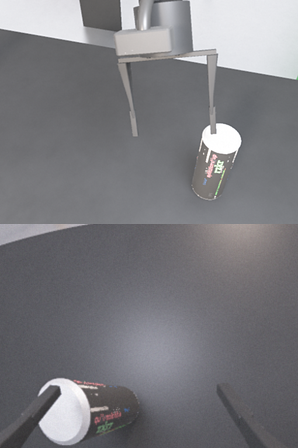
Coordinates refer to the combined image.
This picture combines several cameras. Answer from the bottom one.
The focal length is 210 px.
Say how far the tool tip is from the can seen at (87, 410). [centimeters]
4.6
